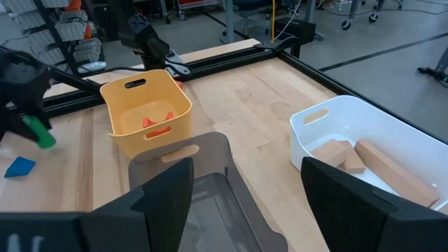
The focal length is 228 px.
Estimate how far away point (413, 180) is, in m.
0.301
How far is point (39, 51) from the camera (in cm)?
203.6
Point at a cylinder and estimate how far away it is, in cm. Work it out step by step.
Pixel: (39, 134)
Edges: (30, 115), (49, 147)
Apparent size = √((49 - 30)² + (147 - 115)²) = 37 px
Real size ≈ 6.4 cm
Depth = focal length · real size / apparent size = 228 · 6.4 / 37 = 39.4 cm
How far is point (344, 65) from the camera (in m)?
2.360
